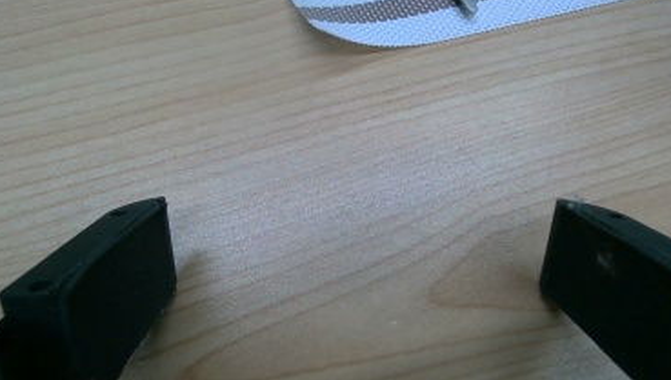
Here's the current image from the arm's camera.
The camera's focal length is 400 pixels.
What's the distance to the spot at pixel (542,224) from the camera position? I need it in m. -> 0.110
From the camera's point of view, is the spot at pixel (564,211) more than 0.2 meters away? Yes or no? -> no
What's the distance to the spot at pixel (117,290) from the camera position? I need it in m. -> 0.067
How far is the spot at pixel (210,315) from the spot at pixel (560,231)? I need it in m. -> 0.080
At what distance from the camera does the spot at pixel (357,357) appear? I need it in m. -> 0.092
